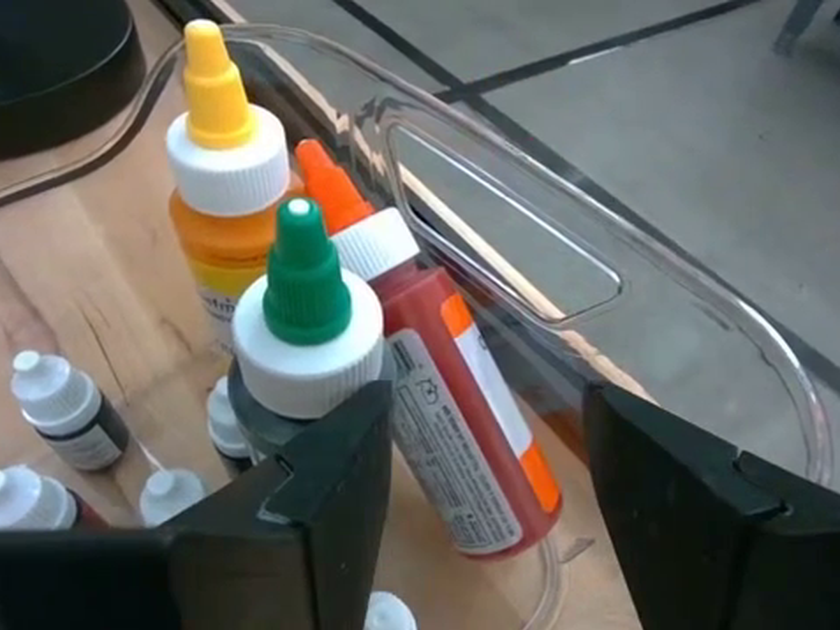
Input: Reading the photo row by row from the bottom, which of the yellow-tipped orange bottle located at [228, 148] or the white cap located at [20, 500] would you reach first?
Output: the white cap
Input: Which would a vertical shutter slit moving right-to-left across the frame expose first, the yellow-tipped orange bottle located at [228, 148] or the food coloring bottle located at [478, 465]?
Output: the food coloring bottle
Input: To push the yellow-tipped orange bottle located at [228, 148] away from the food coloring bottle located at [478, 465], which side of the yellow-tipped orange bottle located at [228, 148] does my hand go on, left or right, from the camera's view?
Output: right
